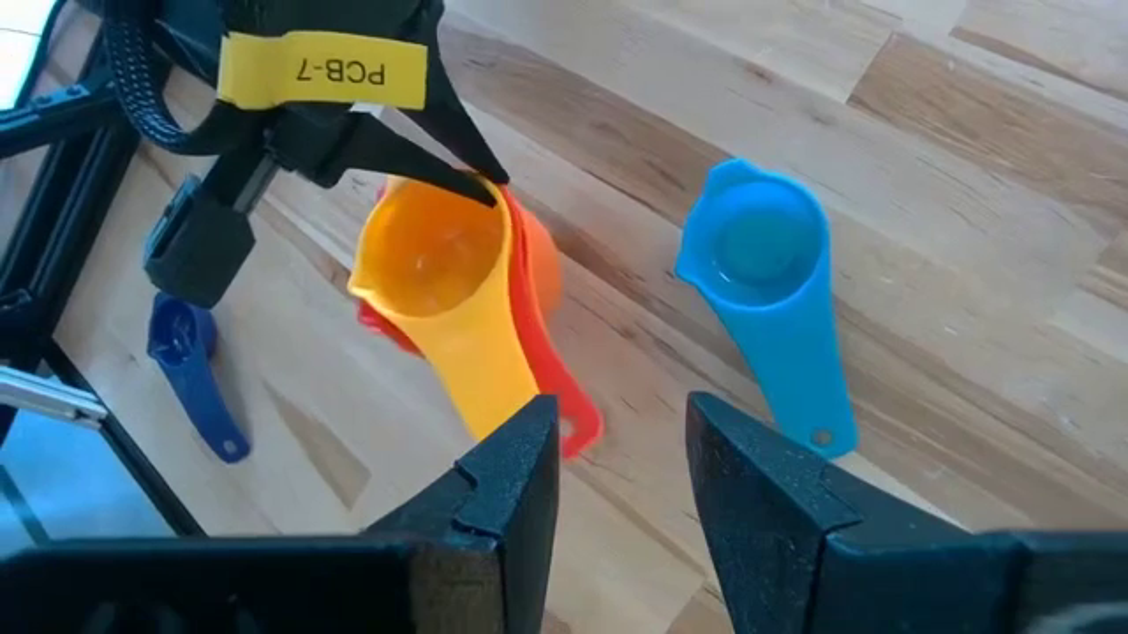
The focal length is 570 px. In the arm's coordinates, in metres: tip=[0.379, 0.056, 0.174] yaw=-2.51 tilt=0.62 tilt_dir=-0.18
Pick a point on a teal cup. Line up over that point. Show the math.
Teal cup: at (760, 265)
Where the gripper would land: (760, 387)
Error right in the picture ≈ 0.001 m
Error up in the picture ≈ 0.055 m
Picture right, in the arm's axes = (cos(yaw), sin(yaw)) = (cos(-2.51), sin(-2.51)) = (-0.807, -0.590)
Picture up, in the arm's axes = (-sin(yaw), cos(yaw)) = (0.590, -0.807)
Move = error right · picture right + error up · picture up = 0.001 · (-0.807, -0.590) + 0.055 · (0.590, -0.807) = (0.032, -0.045) m
New position = tip + move = (0.379, 0.056) + (0.032, -0.045) = (0.411, 0.011) m
Distance to move = √(0.032² + (-0.045)²) = 0.055 m
Lined up to begin with (within 0.02 m)? 0.055 ≥ 0.02, so no
